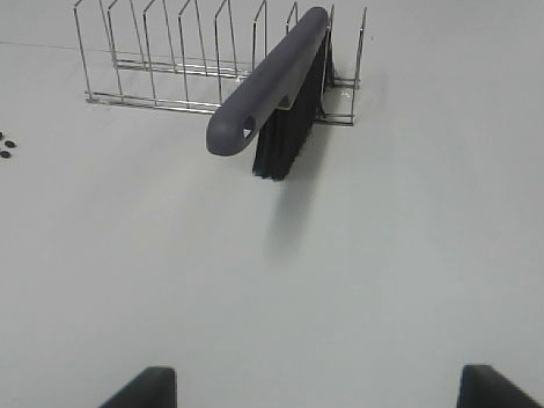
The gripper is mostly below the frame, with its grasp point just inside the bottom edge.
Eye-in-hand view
would 0.26 metres of forward travel leave the gripper short of the brush handle
(yes/no)
Yes
How much should the hand move up or down, in its own frame, to line up with the brush handle?
The brush handle is 0.035 metres up.
left or right of the gripper, the brush handle?
Left, as far as I can tell.
